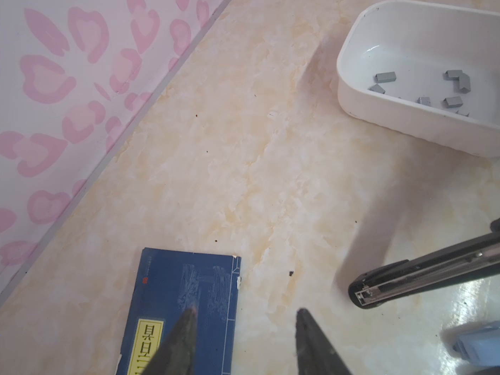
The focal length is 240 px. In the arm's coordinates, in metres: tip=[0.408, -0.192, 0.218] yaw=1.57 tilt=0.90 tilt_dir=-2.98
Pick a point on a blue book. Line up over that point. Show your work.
Blue book: pixel (183, 280)
Where the gripper would land: (276, 308)
Offset right in the image ≈ -0.114 m
Offset up in the image ≈ 0.031 m
Image right, in the arm's axes = (cos(yaw), sin(yaw)) = (cos(1.57), sin(1.57)) = (0.001, 1.000)
Image up, in the arm's axes = (-sin(yaw), cos(yaw)) = (-1.000, 0.001)
Move = offset right × image right + offset up × image up = -0.114 × (0.001, 1.000) + 0.031 × (-1.000, 0.001) = (-0.031, -0.114) m
New position = tip + move = (0.408, -0.192) + (-0.031, -0.114) = (0.377, -0.306) m
Length of the move = √((-0.031)² + (-0.114)²) = 0.118 m
Lined up to begin with (within 0.02 m)? 0.118 ≥ 0.02, so no
